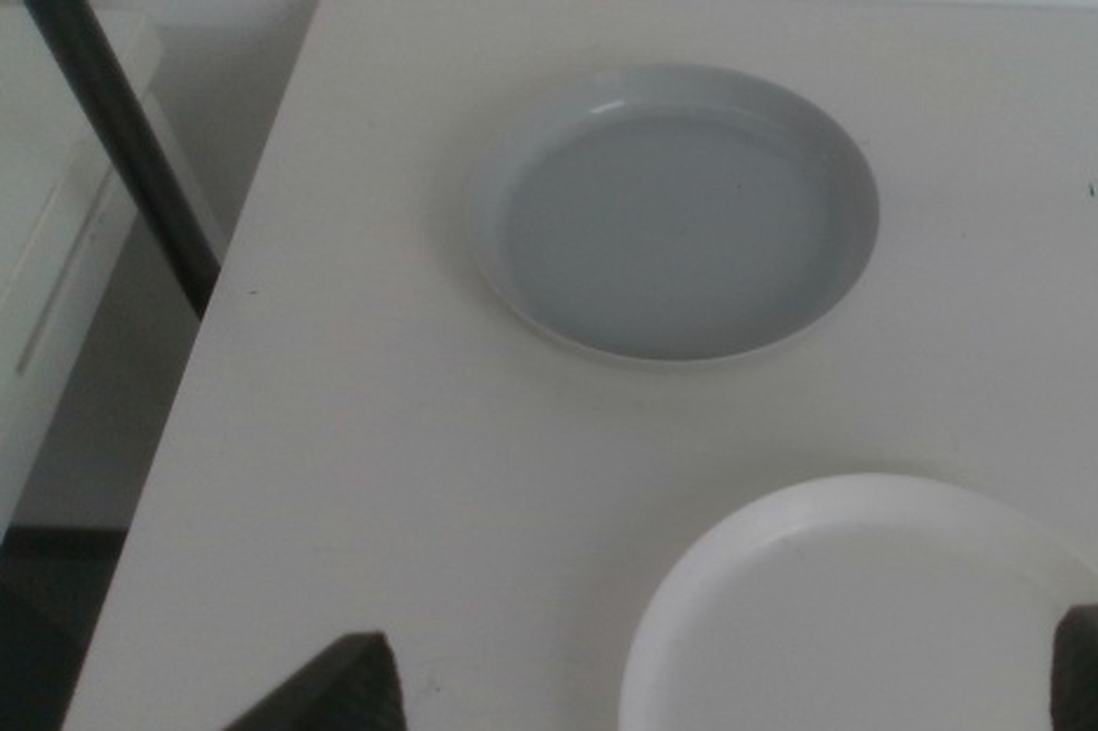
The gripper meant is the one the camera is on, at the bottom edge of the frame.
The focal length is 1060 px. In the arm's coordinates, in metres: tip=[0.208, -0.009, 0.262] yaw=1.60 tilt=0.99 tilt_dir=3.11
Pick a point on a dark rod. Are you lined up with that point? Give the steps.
Dark rod: at (109, 113)
Going straight down, the gripper lands: below the picture
Gap right in the picture ≈ -0.218 m
Gap up in the picture ≈ 0.301 m
Picture right, in the arm's axes = (cos(yaw), sin(yaw)) = (cos(1.60), sin(1.60)) = (-0.029, 1.000)
Picture up, in the arm's axes = (-sin(yaw), cos(yaw)) = (-1.000, -0.029)
Move = gap right * picture right + gap up * picture up = -0.218 * (-0.029, 1.000) + 0.301 * (-1.000, -0.029) = (-0.295, -0.227) m
New position = tip + move = (0.208, -0.009) + (-0.295, -0.227) = (-0.087, -0.236) m
Length of the move = sqrt((-0.295)^2 + (-0.227)^2) = 0.372 m
Lined up (within 0.02 m)? 0.372 >= 0.02, so no
